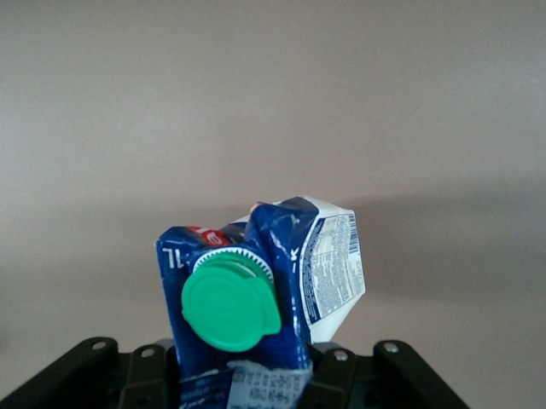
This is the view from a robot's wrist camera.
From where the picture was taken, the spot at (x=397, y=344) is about 11 cm away.
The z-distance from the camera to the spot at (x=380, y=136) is 31 cm.
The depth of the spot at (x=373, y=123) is 31 cm.
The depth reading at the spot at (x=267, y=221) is 12 cm.
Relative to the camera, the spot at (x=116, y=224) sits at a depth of 38 cm.
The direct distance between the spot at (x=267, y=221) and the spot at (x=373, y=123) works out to 23 cm.
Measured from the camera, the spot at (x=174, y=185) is 36 cm away.
